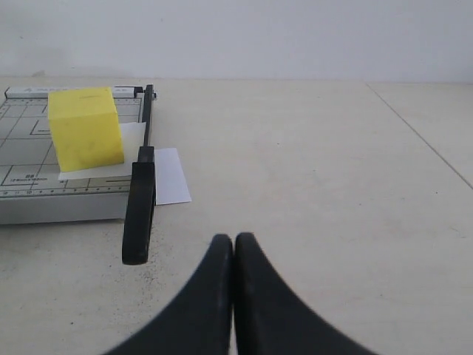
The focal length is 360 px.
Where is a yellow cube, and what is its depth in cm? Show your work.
Pixel: (84, 126)
Endpoints: (79, 89), (90, 167)
Apparent span = √((90 − 79)² + (167 − 89)²) = 79 px
Physical span ≈ 8.2 cm
Distance from the camera = focal length × physical span / apparent span = 360 × 8.2 / 79 = 37.4 cm
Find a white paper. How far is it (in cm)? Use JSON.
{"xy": [131, 131], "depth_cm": 43.6}
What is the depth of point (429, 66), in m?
0.708
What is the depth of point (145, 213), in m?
0.287
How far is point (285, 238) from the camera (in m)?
0.361
